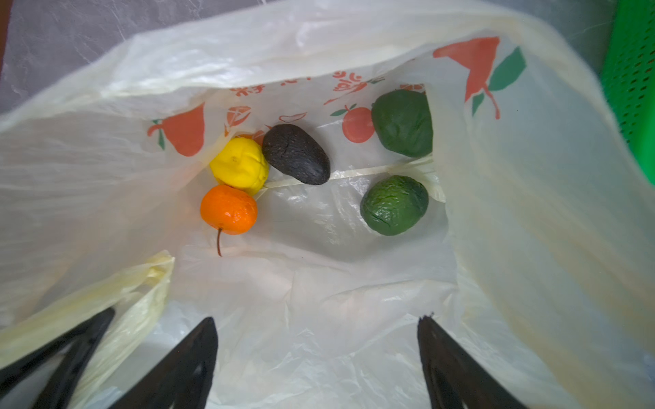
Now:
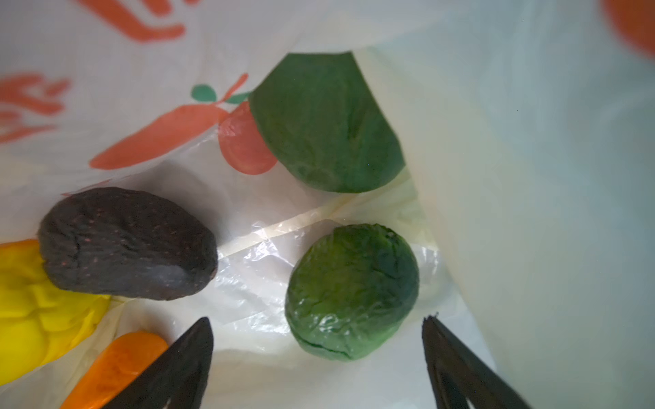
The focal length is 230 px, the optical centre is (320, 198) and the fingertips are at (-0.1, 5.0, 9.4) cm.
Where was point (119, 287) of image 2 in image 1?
[296, 166]
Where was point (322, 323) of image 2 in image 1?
[384, 205]
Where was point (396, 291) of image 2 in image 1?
[419, 201]
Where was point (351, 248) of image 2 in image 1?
[402, 180]
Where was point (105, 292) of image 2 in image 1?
[285, 169]
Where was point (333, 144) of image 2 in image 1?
[407, 129]
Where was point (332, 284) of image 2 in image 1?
[391, 192]
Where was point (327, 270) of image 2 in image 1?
[390, 186]
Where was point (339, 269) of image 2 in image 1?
[396, 186]
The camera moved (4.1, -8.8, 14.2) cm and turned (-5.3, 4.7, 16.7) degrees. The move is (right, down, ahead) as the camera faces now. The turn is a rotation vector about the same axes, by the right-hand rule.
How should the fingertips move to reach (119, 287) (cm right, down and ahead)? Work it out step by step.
In image 1: (296, 166)
Lens distortion: small
Corrected for the turn = (296, 166) rotated by (5.3, -4.7, -16.7) degrees = (265, 155)
Disparity in x = 265 - 119 = 146 px
Pixels from centre = 265 - 320 = -55 px
Depth = (focal length * move right - pixels from centre * move ahead) / disparity = (230 * 4.1 - (-55) * 14.2) / 146 = (943 - (-781)) / 146 = 1724 / 146 = 11.8 cm
Right of the camera ≈ -10.3 cm
Down from the camera ≈ 4.3 cm
Offset = (right, down, depth) - fingertips = (-10.3, 4.3, 11.8) - (-0.1, 5.0, 9.4) = (-10.2, -0.7, 2.4) cm
If I closed now, would that point be between the fingertips? no
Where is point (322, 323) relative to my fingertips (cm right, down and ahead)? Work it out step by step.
In image 1: (384, 205)
Lens distortion: small
Corrected for the turn = (384, 205) rotated by (5.3, -4.7, -16.7) degrees = (361, 168)
Disparity in y = 168 - 323 = -155 px
Pixels from centre = 168 - 198 = -30 px
Depth = (focal length * move down - pixels from centre * move ahead) / disparity = (230 * (-8.8) - (-30) * 14.2) / (-155) = (-2024 - (-426)) / (-155) = -1598 / (-155) = 10.3 cm
Right of the camera ≈ 0.1 cm
Down from the camera ≈ 5.3 cm
Offset = (right, down, depth) - fingertips = (0.1, 5.3, 10.3) - (-0.1, 5.0, 9.4) = (0.2, 0.3, 0.9) cm
If I closed now, would that point be between the fingertips? maybe
